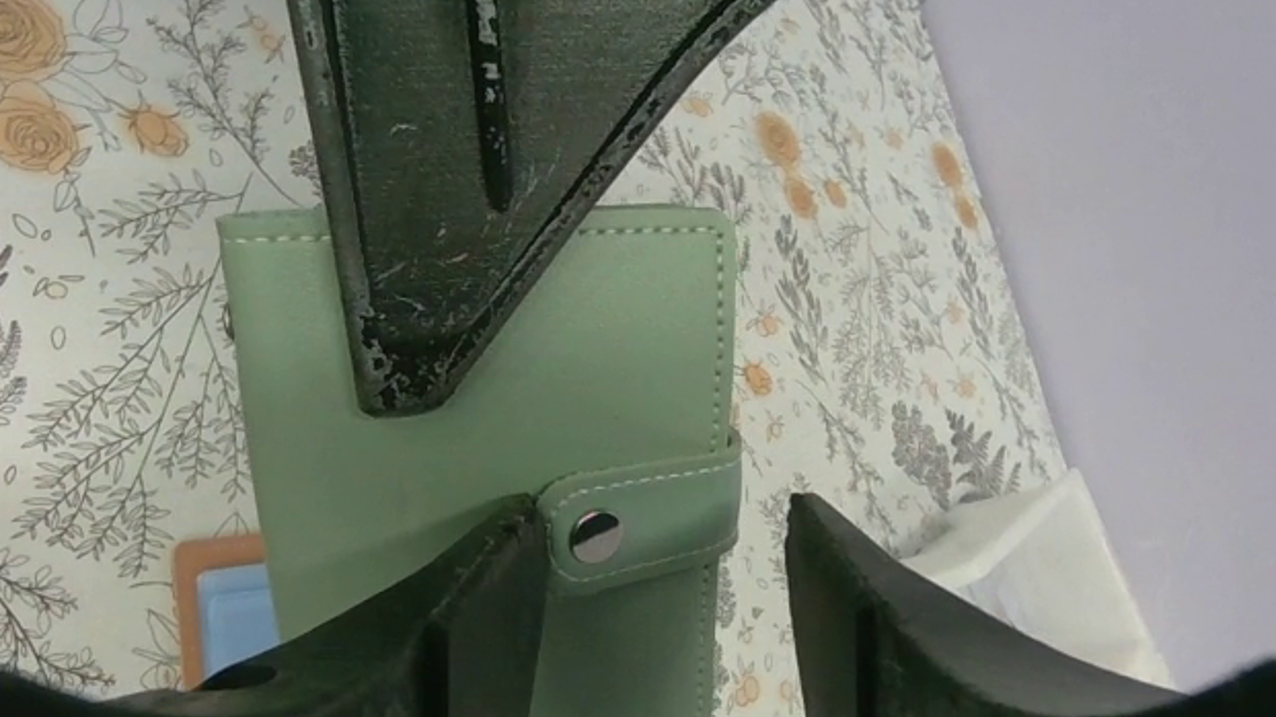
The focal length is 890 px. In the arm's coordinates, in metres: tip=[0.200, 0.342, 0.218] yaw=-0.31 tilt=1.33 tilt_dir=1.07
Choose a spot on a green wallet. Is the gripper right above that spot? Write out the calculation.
Green wallet: at (580, 424)
Spot straight below the gripper: (663, 514)
Offset right in the picture ~ -0.017 m
Offset up in the picture ~ 0.013 m
Picture right, in the arm's axes = (cos(yaw), sin(yaw)) = (cos(-0.31), sin(-0.31)) = (0.952, -0.305)
Picture up, in the arm's axes = (-sin(yaw), cos(yaw)) = (0.305, 0.952)
Move = offset right * picture right + offset up * picture up = -0.017 * (0.952, -0.305) + 0.013 * (0.305, 0.952) = (-0.012, 0.018) m
Target = tip + move = (0.200, 0.342) + (-0.012, 0.018) = (0.188, 0.360) m
Length of the move = sqrt((-0.012)**2 + 0.018**2) = 0.022 m
Lined up (within 0.02 m)? 0.022 >= 0.02, so no
